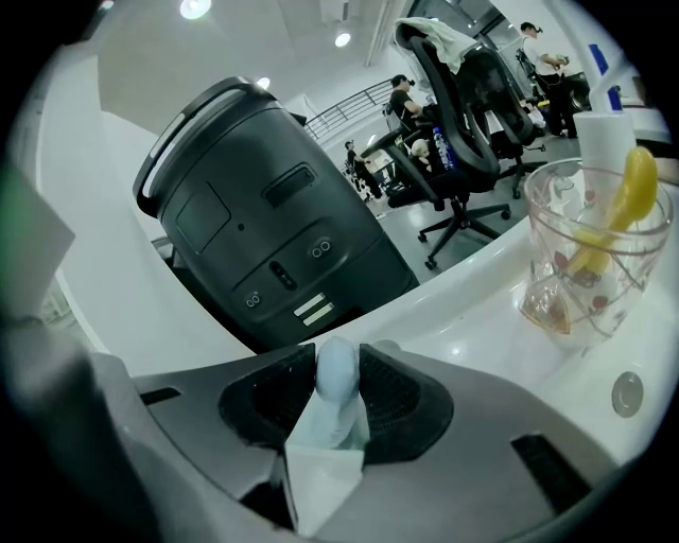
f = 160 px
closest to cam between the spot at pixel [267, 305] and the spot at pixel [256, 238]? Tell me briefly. The spot at pixel [256, 238], it seems.
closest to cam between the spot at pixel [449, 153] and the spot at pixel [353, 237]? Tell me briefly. The spot at pixel [353, 237], it seems.
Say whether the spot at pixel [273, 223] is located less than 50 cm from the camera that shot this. yes
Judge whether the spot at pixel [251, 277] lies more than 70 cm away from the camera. no
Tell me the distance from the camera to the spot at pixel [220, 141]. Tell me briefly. About 26.8 cm from the camera.
